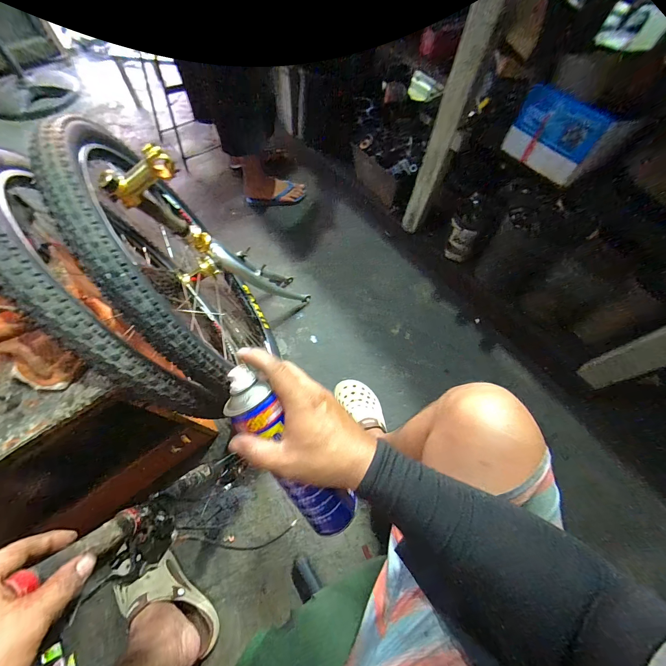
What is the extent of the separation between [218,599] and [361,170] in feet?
4.487

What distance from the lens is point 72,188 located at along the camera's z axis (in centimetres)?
38.4

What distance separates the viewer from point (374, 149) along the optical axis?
1108mm

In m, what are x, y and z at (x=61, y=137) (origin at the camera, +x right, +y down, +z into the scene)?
(-0.382, -0.276, 0.424)

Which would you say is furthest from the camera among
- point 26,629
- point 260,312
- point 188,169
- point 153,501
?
point 188,169

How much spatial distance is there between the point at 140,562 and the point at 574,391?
3.748 ft

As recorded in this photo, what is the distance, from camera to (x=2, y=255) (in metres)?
0.356

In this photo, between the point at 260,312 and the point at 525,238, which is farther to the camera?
the point at 260,312

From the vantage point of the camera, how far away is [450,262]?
1.047 meters

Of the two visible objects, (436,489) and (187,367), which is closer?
(436,489)

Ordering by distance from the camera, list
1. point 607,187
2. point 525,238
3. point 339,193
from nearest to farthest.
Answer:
point 607,187 < point 525,238 < point 339,193

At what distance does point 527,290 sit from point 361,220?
26.20 inches

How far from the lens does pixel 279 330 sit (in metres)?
1.005

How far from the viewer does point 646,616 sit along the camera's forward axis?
228 mm

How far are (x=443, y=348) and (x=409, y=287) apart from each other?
0.254m

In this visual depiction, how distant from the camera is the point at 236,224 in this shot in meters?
1.211

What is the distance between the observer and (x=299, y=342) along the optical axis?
3.246 feet

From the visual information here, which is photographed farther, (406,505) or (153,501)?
(153,501)

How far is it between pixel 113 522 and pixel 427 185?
1.048 metres

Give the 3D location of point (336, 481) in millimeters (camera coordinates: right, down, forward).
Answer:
(3, 139, 282)

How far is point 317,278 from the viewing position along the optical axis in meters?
1.109

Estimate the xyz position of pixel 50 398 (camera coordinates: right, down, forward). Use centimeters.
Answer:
(-40.0, 9.3, 42.6)

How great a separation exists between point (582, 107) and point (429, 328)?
0.637 meters
